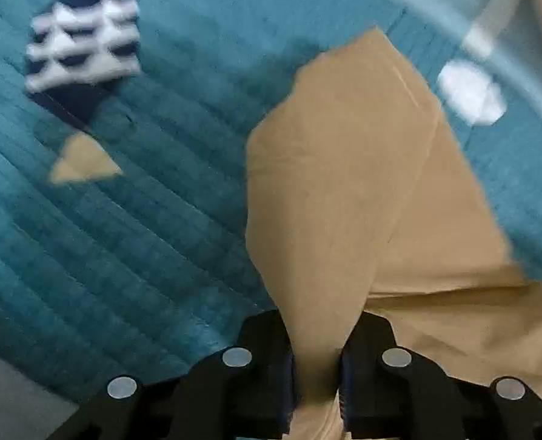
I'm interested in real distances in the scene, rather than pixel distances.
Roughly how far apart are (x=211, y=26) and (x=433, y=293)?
175 millimetres

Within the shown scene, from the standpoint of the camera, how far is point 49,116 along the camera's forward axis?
156 millimetres

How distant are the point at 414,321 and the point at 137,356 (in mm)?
124

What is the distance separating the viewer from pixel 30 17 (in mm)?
159

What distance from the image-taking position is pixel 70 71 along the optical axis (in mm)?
160

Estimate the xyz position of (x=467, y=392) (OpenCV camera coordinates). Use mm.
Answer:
(43, 40, 68)

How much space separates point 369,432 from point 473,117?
17.9 centimetres

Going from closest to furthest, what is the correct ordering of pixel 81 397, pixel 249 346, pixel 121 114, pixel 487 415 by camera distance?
1. pixel 487 415
2. pixel 249 346
3. pixel 81 397
4. pixel 121 114

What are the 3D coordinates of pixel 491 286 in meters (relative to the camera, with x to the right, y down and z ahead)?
(0.113, 0.037, 0.165)

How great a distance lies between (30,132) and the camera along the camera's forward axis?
15.2 cm

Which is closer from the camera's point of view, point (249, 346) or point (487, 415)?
point (487, 415)

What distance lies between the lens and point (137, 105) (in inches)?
6.49

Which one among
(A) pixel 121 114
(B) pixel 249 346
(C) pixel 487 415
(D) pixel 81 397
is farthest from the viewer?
(A) pixel 121 114

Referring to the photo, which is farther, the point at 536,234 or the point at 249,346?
the point at 536,234

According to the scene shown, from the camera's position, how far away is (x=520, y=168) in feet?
0.58

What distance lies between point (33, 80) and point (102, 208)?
82 mm

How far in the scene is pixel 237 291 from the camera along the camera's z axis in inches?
6.02

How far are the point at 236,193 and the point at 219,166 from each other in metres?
0.01

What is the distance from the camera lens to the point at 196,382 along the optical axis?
0.240ft

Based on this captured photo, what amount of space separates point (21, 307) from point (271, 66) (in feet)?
0.56

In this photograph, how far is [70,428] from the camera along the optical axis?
58 mm

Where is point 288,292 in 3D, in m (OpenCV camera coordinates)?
(0.004, 0.019, 0.096)

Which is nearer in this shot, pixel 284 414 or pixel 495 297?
pixel 284 414
